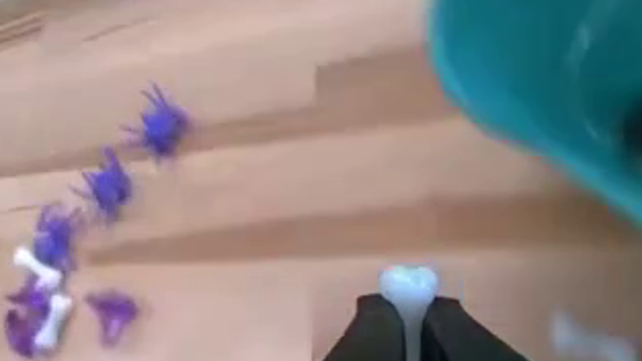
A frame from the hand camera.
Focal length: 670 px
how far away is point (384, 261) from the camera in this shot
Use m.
Relative to the camera, point (384, 261) sits at a depth of 0.226 m.

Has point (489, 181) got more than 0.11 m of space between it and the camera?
Yes

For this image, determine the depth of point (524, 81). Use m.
In camera coordinates, point (524, 81) has a depth of 0.189 m.

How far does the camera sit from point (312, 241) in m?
Seen from the camera, point (312, 241) lies at a depth of 0.240 m.

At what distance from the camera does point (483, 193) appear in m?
In camera coordinates, point (483, 193) has a depth of 0.212 m.

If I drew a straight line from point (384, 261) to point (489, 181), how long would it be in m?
A string stretched from point (384, 261) to point (489, 181) would measure 0.045 m.

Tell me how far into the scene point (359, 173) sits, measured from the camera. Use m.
The scene depth at point (359, 173) is 0.234 m.

